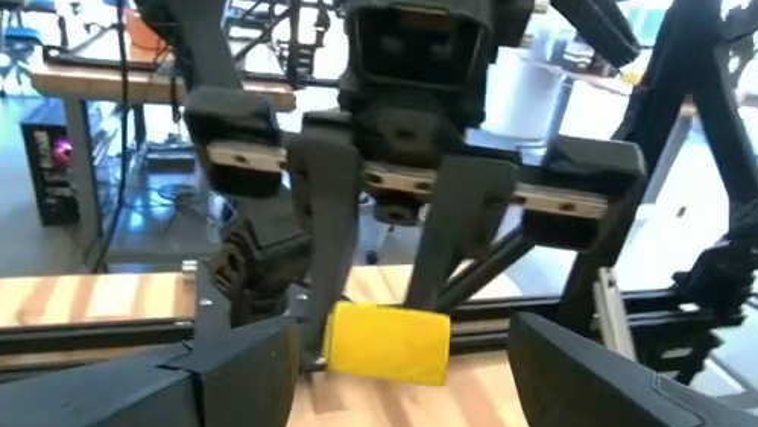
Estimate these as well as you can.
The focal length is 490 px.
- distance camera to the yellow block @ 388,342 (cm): 11.3
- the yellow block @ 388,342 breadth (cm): 1.6
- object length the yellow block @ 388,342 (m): 0.029
